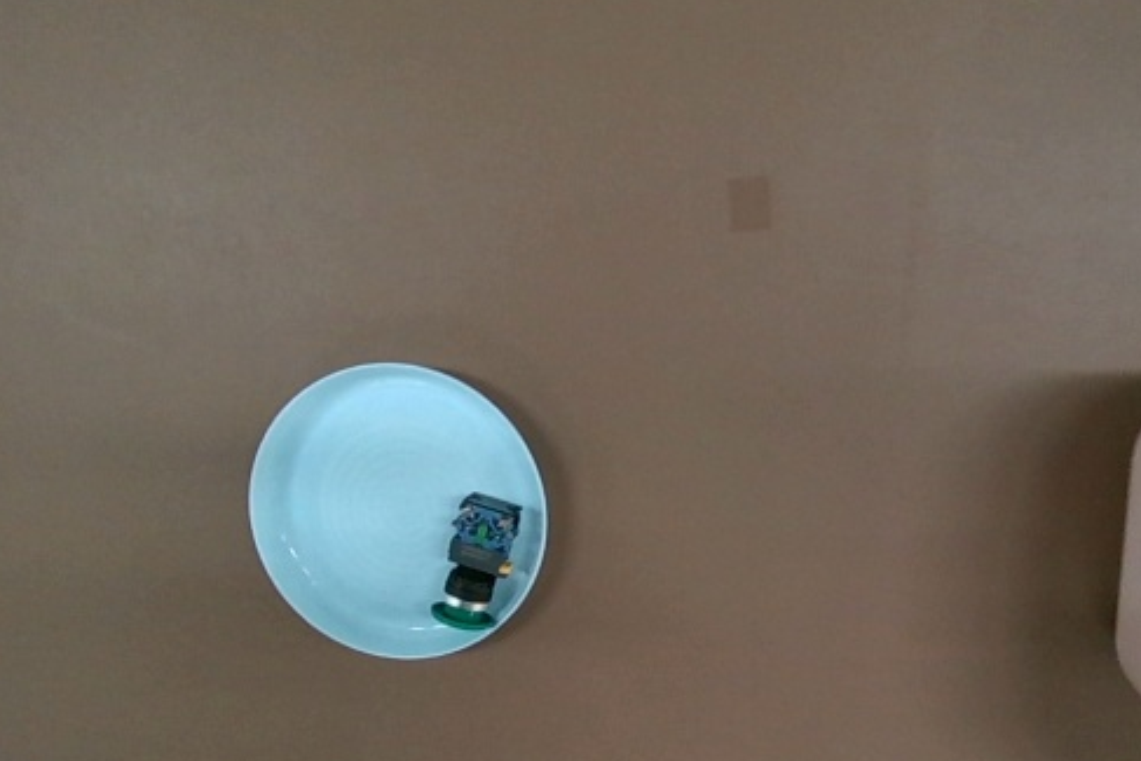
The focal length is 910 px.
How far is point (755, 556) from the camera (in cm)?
56.6
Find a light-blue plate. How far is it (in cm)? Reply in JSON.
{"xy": [369, 462], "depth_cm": 56.4}
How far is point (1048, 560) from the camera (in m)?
0.557
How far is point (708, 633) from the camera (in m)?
0.578
